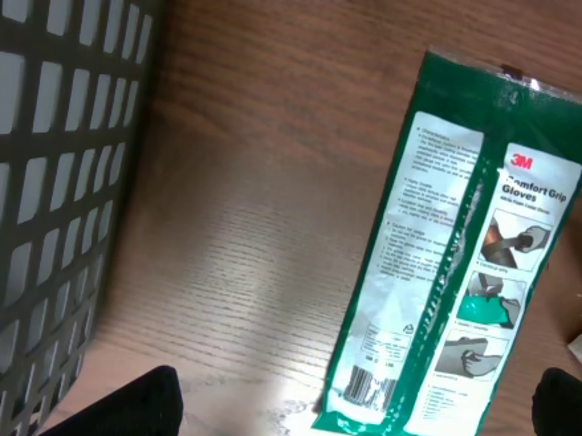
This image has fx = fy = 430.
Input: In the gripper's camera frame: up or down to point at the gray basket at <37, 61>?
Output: Up, toward the gray basket at <37, 61>.
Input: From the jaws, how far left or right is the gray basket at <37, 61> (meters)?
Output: Just about 0.109 metres to the left.
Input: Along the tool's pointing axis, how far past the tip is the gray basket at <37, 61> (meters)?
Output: Approximately 0.088 metres.
